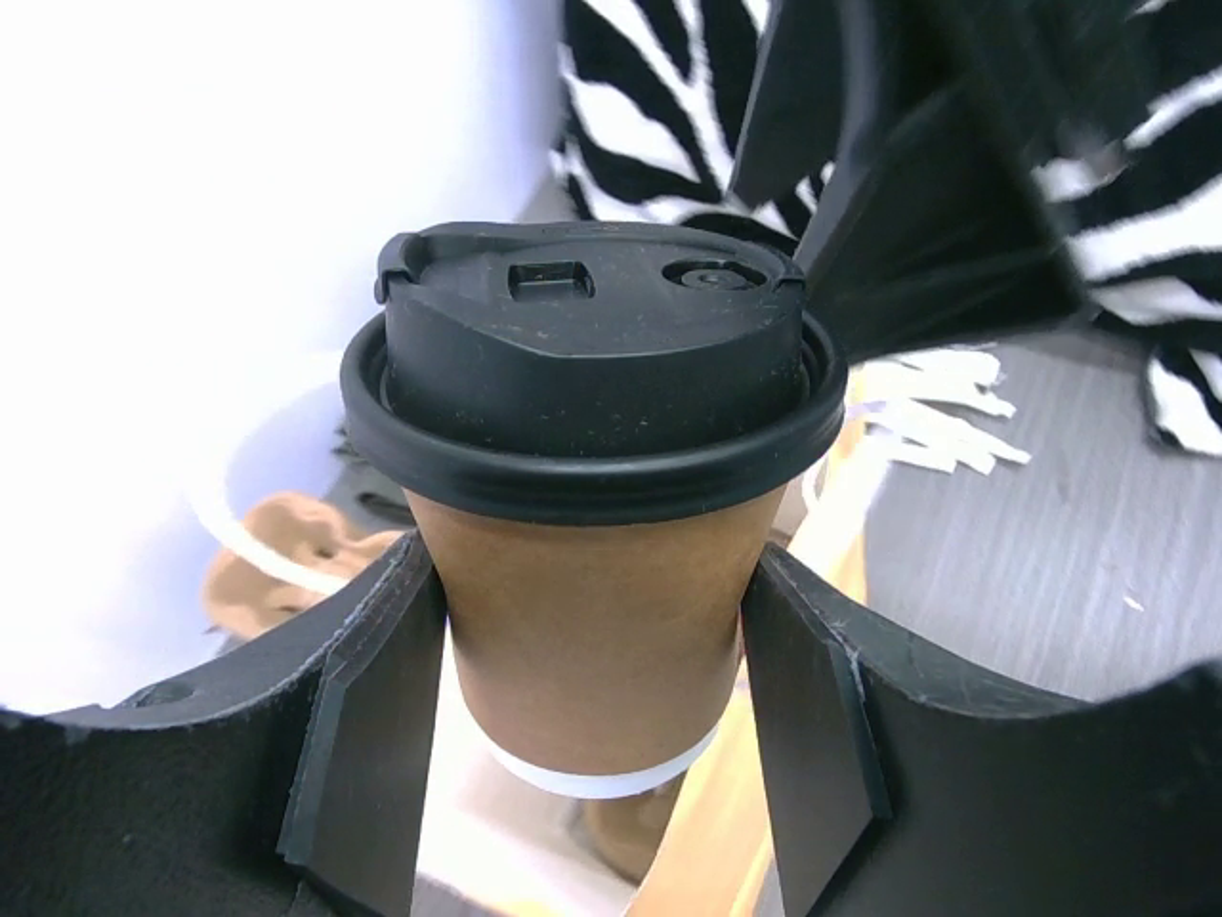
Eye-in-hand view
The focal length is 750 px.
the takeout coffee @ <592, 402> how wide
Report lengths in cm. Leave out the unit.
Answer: 6.8
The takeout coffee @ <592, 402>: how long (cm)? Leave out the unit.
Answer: 10.1
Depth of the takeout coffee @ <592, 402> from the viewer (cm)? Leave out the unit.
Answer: 9.7
